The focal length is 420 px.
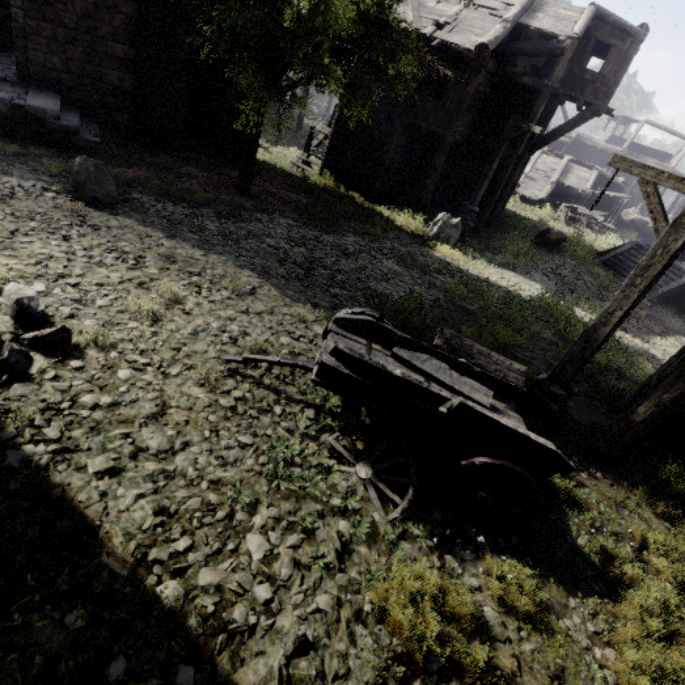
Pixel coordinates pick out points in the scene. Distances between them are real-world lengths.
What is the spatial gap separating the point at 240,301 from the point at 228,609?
5201 millimetres

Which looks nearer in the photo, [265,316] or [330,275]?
[265,316]

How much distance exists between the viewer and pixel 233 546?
3.66 meters

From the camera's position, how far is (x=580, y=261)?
23.1 metres

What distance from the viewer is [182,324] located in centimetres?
629

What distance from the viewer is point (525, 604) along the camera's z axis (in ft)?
14.5

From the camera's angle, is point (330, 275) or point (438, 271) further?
point (438, 271)

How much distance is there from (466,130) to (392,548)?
1961 centimetres

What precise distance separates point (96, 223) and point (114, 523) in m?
6.97

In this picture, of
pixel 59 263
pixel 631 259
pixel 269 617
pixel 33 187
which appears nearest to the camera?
pixel 269 617

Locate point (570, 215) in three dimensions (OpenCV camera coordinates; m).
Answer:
(17.06, -9.64, 32.33)

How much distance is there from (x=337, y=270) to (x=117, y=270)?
5.34 metres

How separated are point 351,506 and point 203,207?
9595 mm

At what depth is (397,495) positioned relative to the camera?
4.93 m

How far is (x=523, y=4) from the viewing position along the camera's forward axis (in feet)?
54.8

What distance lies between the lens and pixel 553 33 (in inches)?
641

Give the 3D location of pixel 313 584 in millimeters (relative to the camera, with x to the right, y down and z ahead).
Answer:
(-264, 2092, 3709)

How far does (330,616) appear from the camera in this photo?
3563 mm

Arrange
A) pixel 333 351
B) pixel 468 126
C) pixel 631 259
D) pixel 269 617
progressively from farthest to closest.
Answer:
pixel 631 259 → pixel 468 126 → pixel 333 351 → pixel 269 617

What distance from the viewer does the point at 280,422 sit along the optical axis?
5.24 m

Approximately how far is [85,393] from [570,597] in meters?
5.70

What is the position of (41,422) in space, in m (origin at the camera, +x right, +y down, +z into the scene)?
(-2.93, 0.77, 3.93)

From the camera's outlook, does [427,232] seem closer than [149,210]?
No
